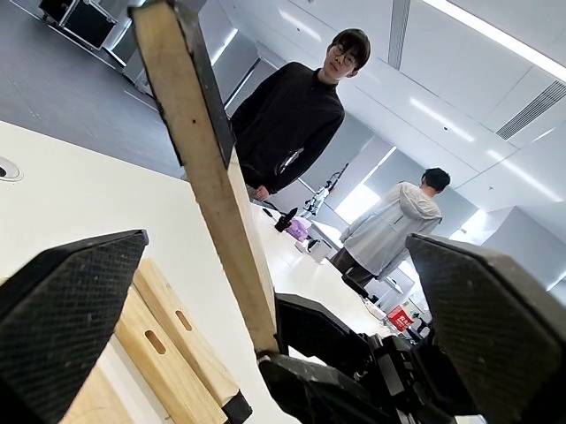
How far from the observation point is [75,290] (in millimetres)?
61

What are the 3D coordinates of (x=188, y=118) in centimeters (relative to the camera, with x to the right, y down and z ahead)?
(-2.6, -3.0, 7.5)

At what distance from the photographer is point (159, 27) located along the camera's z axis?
0.220ft

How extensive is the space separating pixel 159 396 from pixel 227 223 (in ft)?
0.816

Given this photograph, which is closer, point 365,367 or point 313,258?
point 365,367

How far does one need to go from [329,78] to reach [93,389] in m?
1.421

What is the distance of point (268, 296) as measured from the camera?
0.390 ft

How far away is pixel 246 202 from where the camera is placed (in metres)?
0.105

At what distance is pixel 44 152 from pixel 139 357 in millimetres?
388

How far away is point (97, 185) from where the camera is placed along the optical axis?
0.468 metres

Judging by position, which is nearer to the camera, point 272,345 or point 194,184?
point 194,184

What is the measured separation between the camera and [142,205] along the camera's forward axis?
1.735 feet

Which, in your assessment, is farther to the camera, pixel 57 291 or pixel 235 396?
pixel 235 396

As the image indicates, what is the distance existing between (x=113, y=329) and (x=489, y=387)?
0.094 m

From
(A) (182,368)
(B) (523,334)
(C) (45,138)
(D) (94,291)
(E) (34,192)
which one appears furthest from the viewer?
(C) (45,138)

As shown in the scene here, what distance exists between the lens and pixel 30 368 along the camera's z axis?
46mm

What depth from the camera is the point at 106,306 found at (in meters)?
0.073

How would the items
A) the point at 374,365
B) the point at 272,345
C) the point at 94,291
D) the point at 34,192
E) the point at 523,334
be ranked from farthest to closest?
the point at 34,192 > the point at 374,365 > the point at 272,345 > the point at 94,291 > the point at 523,334

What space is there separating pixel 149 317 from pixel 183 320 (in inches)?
2.01

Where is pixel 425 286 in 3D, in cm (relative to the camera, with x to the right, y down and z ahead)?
(4.5, 1.9, 8.5)

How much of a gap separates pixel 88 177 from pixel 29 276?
1.696 ft

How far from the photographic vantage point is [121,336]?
273mm

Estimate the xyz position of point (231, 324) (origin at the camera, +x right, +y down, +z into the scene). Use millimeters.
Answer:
(-85, 160, 436)
